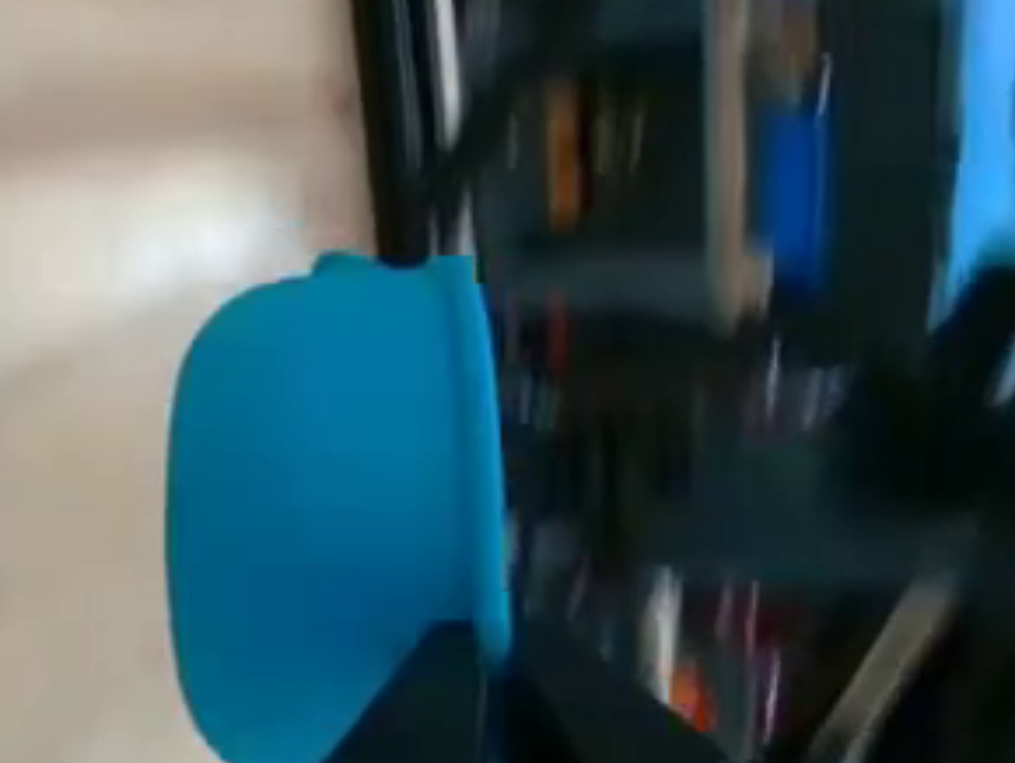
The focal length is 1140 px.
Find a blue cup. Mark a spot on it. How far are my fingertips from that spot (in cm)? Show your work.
Where the fingertips would meet: at (475, 667), depth: about 10.9 cm
Blue cup: at (334, 460), depth: about 11.1 cm
Ahead = object depth - fingertip depth = 11.1 - 10.9 = 0.2 cm
Right of the fingertips: about -1.4 cm
Down from the fingertips: about -2.0 cm
Total distance = sqrt(ahead^2 + right^2 + down^2) = sqrt(0.2^2 + (-1.4)^2 + (-2.0)^2) = 2.4 cm
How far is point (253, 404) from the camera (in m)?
0.114
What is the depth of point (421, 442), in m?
0.110
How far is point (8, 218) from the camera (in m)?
0.266
